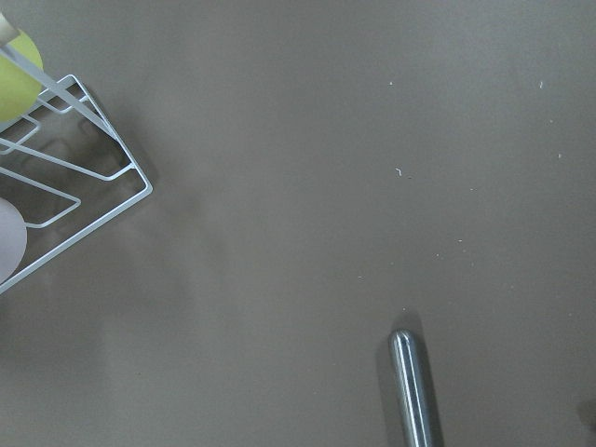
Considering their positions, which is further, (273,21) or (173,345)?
(273,21)

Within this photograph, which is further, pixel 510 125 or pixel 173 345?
pixel 510 125

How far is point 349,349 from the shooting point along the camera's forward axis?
0.387 meters

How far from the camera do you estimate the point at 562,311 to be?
394mm

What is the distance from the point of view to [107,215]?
1.270 ft

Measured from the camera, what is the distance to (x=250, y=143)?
1.337ft

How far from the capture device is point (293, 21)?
422 mm

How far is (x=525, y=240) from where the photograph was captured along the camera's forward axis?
1.317 ft

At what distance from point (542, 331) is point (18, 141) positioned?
51.2cm

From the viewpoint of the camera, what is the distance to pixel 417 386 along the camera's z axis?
0.370m

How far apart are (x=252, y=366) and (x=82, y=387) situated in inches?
5.92

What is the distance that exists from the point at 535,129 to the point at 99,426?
1.583 feet

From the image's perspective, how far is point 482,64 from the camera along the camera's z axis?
42.0cm

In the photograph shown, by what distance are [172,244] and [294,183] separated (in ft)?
0.410

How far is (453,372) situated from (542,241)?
0.146 meters

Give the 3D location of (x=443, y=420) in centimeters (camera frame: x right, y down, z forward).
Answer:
(12.8, 17.2, 38.2)

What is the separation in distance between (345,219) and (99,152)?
0.237 m

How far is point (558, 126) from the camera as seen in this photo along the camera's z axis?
1.360 feet

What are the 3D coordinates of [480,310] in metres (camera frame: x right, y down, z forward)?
(0.166, 0.077, 0.393)

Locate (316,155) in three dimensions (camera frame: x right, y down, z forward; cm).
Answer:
(1.7, -6.7, 40.7)

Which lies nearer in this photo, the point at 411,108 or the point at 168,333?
the point at 168,333
